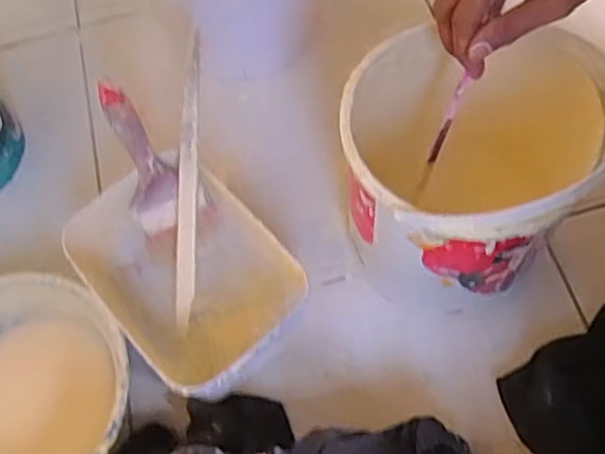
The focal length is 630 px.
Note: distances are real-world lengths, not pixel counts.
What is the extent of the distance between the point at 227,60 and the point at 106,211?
22.0 cm

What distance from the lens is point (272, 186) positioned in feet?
2.08

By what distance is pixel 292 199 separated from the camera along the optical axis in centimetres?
63.3

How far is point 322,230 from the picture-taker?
62.0cm

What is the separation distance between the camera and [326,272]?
23.09 inches

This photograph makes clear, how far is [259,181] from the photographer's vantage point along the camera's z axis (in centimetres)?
63.5

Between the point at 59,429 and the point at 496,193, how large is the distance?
458 millimetres

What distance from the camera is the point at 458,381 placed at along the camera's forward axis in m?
0.54

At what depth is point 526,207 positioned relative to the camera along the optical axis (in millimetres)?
372

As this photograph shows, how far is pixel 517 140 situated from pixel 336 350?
264 mm

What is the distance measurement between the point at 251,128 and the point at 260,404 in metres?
0.29

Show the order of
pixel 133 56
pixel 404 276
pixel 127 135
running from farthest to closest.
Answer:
pixel 133 56 → pixel 404 276 → pixel 127 135

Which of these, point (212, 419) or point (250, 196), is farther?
point (250, 196)

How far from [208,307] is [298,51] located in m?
0.30

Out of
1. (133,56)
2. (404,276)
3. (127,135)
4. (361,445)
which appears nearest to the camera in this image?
(361,445)

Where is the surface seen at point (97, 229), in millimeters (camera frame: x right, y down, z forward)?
(-184, 2, 566)

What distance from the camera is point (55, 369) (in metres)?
0.56

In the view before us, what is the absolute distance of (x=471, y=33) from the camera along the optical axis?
0.41 meters

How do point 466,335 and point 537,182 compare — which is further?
point 537,182

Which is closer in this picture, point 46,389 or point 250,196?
point 46,389

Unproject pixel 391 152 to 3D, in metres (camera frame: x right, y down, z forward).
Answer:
(0.087, -0.073, 0.620)

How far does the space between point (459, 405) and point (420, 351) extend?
0.06 metres

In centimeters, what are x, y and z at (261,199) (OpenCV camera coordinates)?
(-4.1, -2.8, 62.5)
